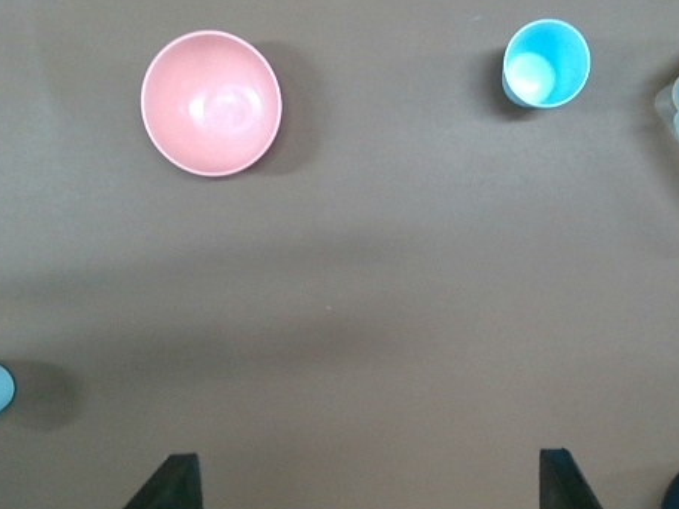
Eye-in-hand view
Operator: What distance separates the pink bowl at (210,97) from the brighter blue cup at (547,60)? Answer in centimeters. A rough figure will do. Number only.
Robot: 34
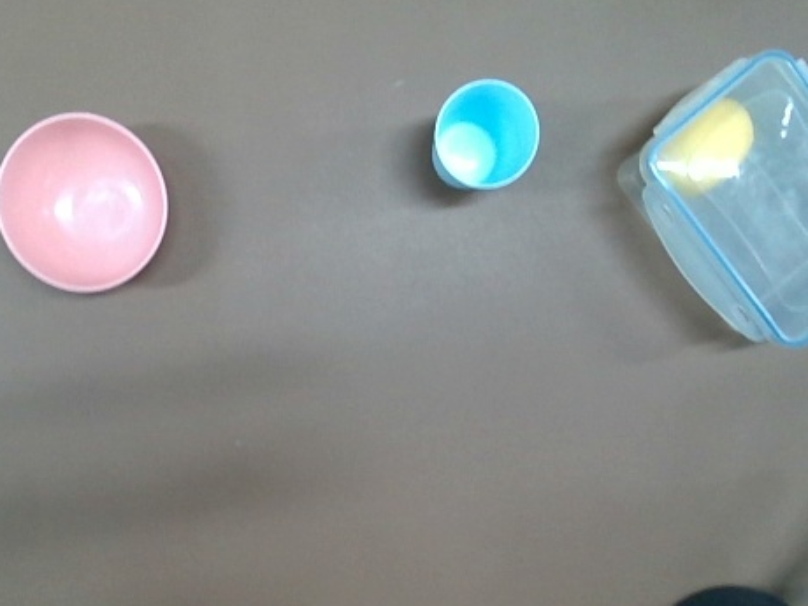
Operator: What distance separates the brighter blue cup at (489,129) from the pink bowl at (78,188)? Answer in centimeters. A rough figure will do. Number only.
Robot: 34
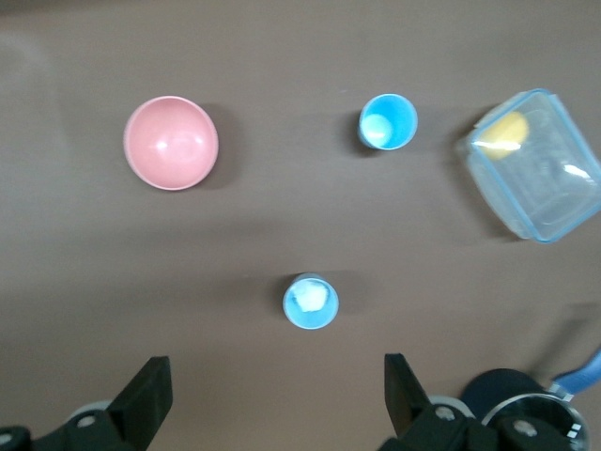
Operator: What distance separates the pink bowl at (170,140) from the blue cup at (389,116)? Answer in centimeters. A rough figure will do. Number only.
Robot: 34
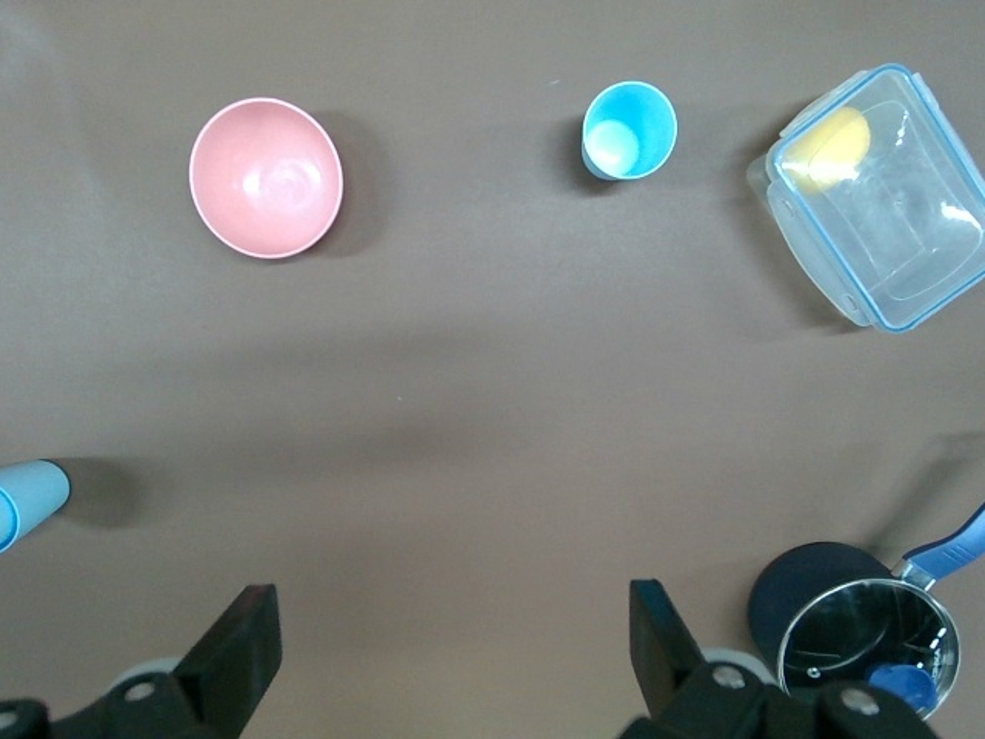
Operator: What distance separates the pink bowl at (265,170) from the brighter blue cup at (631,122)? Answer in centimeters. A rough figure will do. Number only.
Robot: 34
